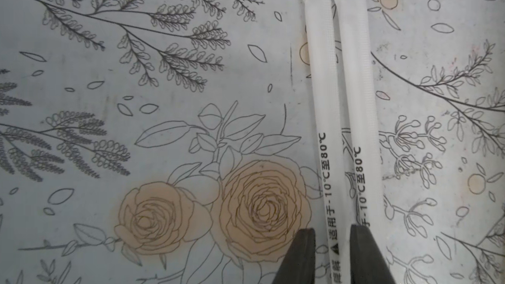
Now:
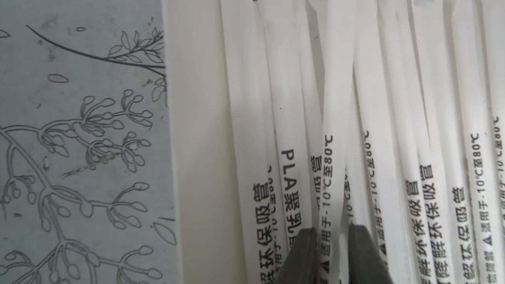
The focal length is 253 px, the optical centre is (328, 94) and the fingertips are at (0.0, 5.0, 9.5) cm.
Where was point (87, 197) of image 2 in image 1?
[391, 202]
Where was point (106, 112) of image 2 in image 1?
[413, 132]
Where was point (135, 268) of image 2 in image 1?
[418, 273]
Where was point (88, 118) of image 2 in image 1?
[400, 134]
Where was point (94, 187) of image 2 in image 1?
[397, 194]
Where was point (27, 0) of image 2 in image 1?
[370, 25]
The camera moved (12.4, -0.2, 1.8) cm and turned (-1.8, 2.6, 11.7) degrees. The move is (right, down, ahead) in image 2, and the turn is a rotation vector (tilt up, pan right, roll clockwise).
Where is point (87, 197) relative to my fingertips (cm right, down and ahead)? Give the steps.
In image 1: (391, 202)
Lens distortion: small
Corrected for the turn = (391, 202) rotated by (1.8, -2.6, -11.7) degrees = (398, 178)
Shift in x = 398 - 87 = 311 px
Pixels from centre = 398 - 328 = 70 px
Depth = (focal length · move right - pixels from centre · move ahead) / shift = (253 · 12.4 - 70 · 1.8) / 311 = (3137.2 - 126) / 311 = 3011.2 / 311 = 9.7 cm
Right of the camera ≈ -9.3 cm
Down from the camera ≈ 3.7 cm
From the fingertips = (right, down, depth) - fingertips = (-9.3, 3.7, 9.7) - (0.0, 5.0, 9.5) = (-9.3, -1.3, 0.2) cm
Is that point where the fingertips would close? no
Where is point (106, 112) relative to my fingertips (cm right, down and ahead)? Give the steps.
In image 1: (413, 132)
Lens distortion: small
Corrected for the turn = (413, 132) rotated by (1.8, -2.6, -11.7) degrees = (405, 107)
Shift in x = 405 - 106 = 299 px
Pixels from centre = 405 - 328 = 77 px
Depth = (focal length · move right - pixels from centre · move ahead) / shift = (253 · 12.4 - 77 · 1.8) / 299 = (3137.2 - 138.6) / 299 = 2998.6 / 299 = 10.0 cm
Right of the camera = (x - centre x) · depth / focal length = (106 - 328) · 10.0 / 253 = -8.8 cm
Down from the camera = (y - centre y) · depth / focal length = (112 - 94) · 10.0 / 253 = 0.7 cm
From the fingertips = (right, down, depth) - fingertips = (-8.8, 0.7, 10.0) - (0.0, 5.0, 9.5) = (-8.8, -4.3, 0.5) cm
Is that point where the fingertips would close? no
